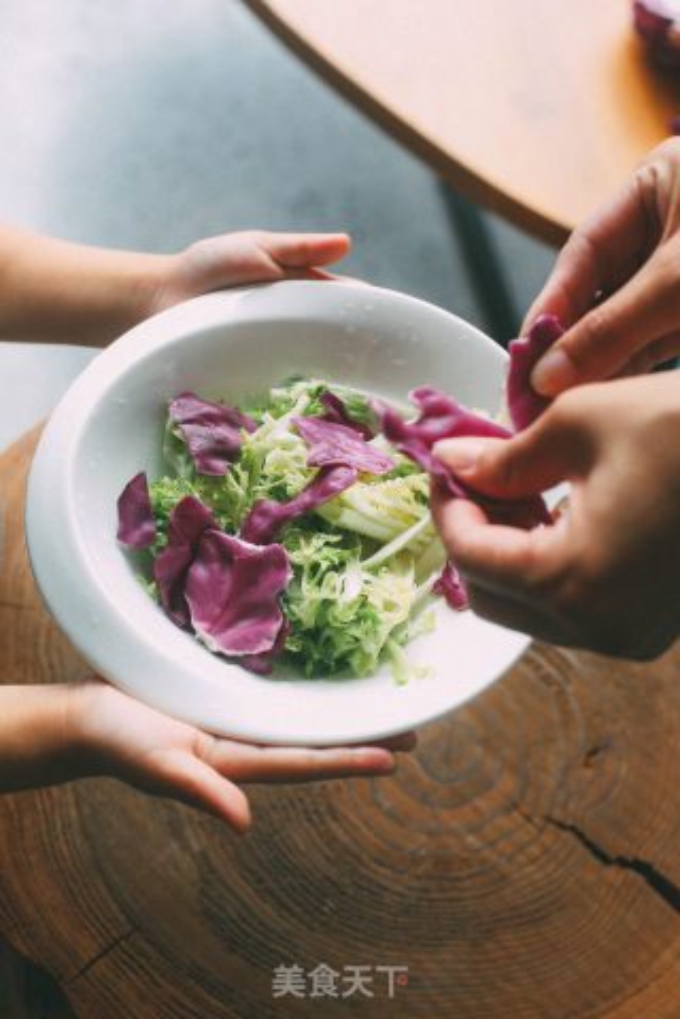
Give me the depth of the purple cabbage leaf located at (451, 427).
(A) 37 cm
(B) 13 cm
(C) 22 cm
(D) 61 cm
Answer:
(D) 61 cm
What's the spatial distance between the purple cabbage leaf located at (451, 427) and the bowl rim located at (64, 510)?
(A) 20 cm
(B) 3 cm
(C) 5 cm
(D) 10 cm
Answer:
(A) 20 cm
Depth to the spot at pixel (313, 374), please.
(A) 77 cm
(B) 42 cm
Answer:
(A) 77 cm
What's the straight distance from the spot at pixel (600, 179) over to the spot at pixel (313, 374)?
(A) 17 cm
(B) 25 cm
Answer:
(B) 25 cm
Checking: how far is the bowl rim from my camera right now?
(A) 7 cm
(B) 67 cm
(C) 15 cm
(D) 31 cm
Answer:
(B) 67 cm
